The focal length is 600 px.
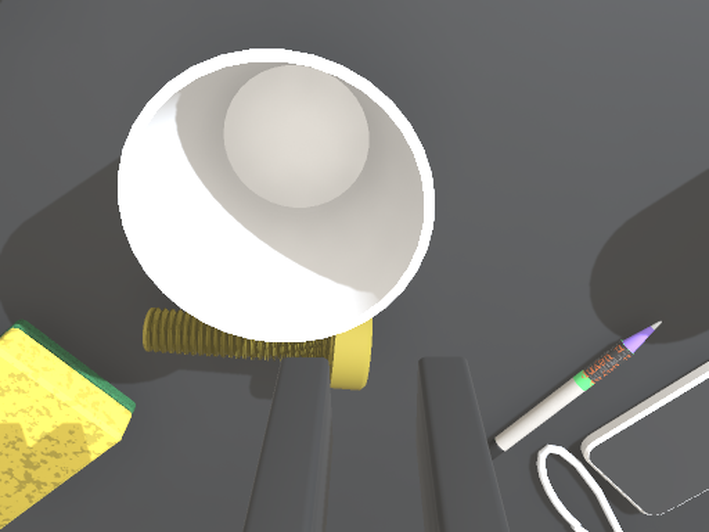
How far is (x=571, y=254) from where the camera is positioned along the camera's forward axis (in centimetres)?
26.7

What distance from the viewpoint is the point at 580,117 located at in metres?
0.24

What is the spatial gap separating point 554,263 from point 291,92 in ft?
0.45

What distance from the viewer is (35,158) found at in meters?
0.24

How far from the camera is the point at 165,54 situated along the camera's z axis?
0.738 ft

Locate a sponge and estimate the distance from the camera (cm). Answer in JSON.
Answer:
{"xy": [50, 417], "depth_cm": 27.6}

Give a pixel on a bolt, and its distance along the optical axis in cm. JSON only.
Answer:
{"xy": [211, 340], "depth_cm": 25.6}

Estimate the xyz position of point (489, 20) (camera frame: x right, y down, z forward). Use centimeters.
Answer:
(5.0, -9.1, 22.0)

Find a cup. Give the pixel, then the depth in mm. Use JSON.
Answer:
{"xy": [276, 196], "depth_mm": 248}

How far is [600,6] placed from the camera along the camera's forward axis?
219 millimetres

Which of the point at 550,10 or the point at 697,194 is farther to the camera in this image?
the point at 697,194

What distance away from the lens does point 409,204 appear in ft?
0.62

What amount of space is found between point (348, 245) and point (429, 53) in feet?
0.26

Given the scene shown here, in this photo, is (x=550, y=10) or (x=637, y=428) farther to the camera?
(x=637, y=428)

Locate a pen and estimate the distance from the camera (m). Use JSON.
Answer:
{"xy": [568, 391], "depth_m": 0.296}

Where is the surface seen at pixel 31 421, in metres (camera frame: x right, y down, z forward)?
(-0.150, 0.072, 0.278)

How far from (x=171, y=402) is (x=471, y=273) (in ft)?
0.54

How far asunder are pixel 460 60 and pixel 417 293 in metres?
0.10

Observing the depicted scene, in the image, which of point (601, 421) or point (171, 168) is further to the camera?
point (601, 421)

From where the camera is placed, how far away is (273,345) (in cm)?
25.5

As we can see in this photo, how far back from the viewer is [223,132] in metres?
0.23
